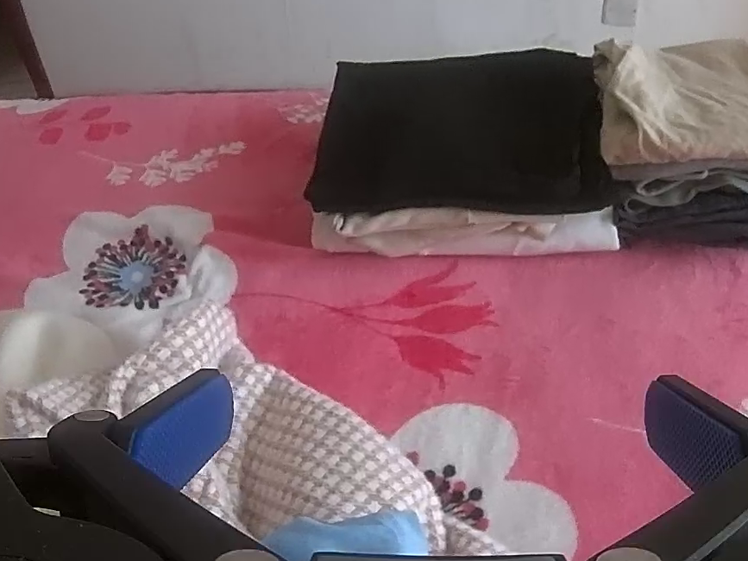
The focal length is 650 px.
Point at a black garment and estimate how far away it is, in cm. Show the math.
Position in the image: (500, 132)
Edge pixels: (322, 131), (599, 131)
Size in the image = 599 − 322 = 277 px
Real size ≈ 26.7 cm
Distance from the camera = focal length × real size ÷ size in the image = 650 × 26.7 ÷ 277 = 62.7 cm
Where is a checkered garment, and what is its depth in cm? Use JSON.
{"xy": [298, 456], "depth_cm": 40.8}
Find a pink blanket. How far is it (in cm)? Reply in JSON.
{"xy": [505, 374], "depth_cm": 51.7}
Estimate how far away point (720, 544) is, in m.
0.066
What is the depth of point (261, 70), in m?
1.575
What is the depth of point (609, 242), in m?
0.595
